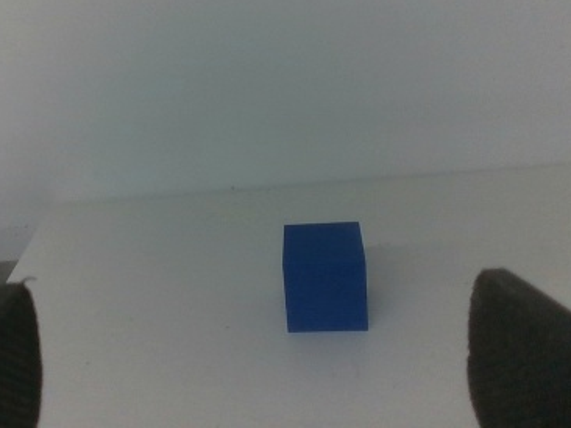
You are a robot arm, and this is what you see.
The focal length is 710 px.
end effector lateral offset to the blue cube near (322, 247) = Right by 5.4 cm.
